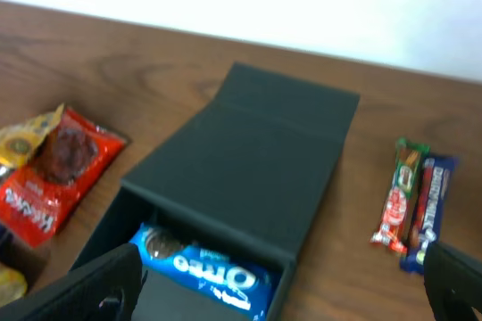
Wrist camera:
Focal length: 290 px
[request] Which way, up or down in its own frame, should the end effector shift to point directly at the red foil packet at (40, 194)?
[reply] down
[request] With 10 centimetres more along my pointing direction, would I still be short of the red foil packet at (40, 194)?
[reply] Yes.
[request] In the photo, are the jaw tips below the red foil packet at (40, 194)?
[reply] Yes.
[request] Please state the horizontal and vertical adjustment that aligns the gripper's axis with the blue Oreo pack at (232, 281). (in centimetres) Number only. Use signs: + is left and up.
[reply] (+4.7, -16.3)
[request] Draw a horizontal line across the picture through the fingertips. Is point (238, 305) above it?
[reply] No.
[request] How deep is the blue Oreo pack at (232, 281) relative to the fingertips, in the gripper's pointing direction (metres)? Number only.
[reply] 0.142
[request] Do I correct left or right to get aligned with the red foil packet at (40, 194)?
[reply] left
